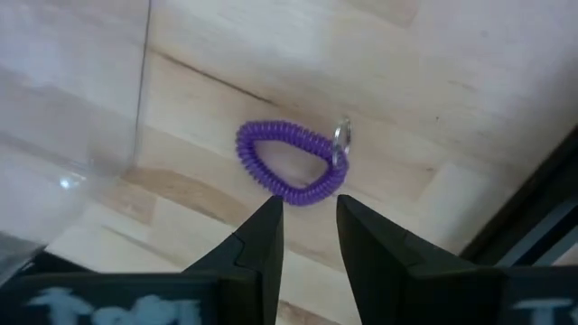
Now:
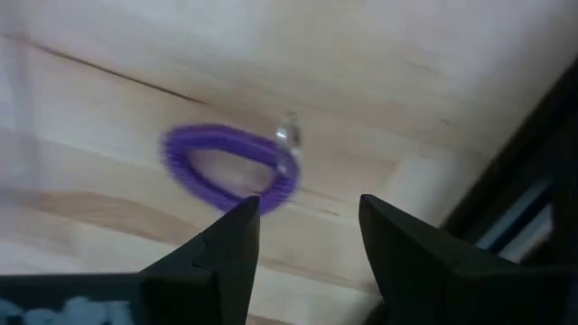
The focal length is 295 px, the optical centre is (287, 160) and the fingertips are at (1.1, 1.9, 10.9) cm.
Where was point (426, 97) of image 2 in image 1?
[466, 111]
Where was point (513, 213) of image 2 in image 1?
[543, 227]
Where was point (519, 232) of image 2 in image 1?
[552, 246]
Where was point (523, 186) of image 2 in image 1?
[551, 203]
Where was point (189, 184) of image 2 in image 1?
[252, 171]
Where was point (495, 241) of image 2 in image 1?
[526, 252]
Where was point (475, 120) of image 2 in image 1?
[512, 136]
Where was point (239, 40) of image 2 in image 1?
[310, 55]
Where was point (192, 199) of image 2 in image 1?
[253, 186]
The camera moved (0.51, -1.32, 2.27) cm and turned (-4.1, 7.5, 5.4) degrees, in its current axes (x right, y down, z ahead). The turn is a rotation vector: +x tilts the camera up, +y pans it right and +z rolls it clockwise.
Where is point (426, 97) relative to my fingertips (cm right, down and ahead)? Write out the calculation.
Same point in image 1: (466, 111)
Lens distortion: small
Corrected for the turn = (466, 111) rotated by (4.1, -7.5, -5.4) degrees = (413, 79)
Disparity in y = 79 - 97 = -18 px
Pixels from centre = 79 - 160 = -81 px
Depth = (focal length * move down - pixels from centre * move ahead) / disparity = (295 * (-1.32) - (-81) * 2.27) / (-18) = (-389.4 - (-183.87)) / (-18) = -205.53 / (-18) = 11.4 cm
Right of the camera = (x - centre x) * depth / focal length = (426 - 287) * 11.4 / 295 = 5.4 cm
Down from the camera = (y - centre y) * depth / focal length = (97 - 160) * 11.4 / 295 = -2.4 cm
From the fingertips = (right, down, depth) - fingertips = (5.4, -2.4, 11.4) - (1.1, 1.9, 10.9) = (4.3, -4.3, 0.5) cm
Between the fingers? no
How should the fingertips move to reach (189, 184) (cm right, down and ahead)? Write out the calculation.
Same point in image 1: (252, 171)
Lens distortion: small
Corrected for the turn = (252, 171) rotated by (4.1, -7.5, -5.4) degrees = (212, 155)
Disparity in y = 155 - 184 = -29 px
Pixels from centre = 155 - 160 = -5 px
Depth = (focal length * move down - pixels from centre * move ahead) / disparity = (295 * (-1.32) - (-5) * 2.27) / (-29) = (-389.4 - (-11.35)) / (-29) = -378.05 / (-29) = 13.0 cm
Right of the camera = (x - centre x) * depth / focal length = (189 - 287) * 13.0 / 295 = -4.3 cm
Down from the camera = (y - centre y) * depth / focal length = (184 - 160) * 13.0 / 295 = 1.1 cm
From the fingertips = (right, down, depth) - fingertips = (-4.3, 1.1, 13.0) - (1.1, 1.9, 10.9) = (-5.4, -0.8, 2.1) cm
Between the fingers? no
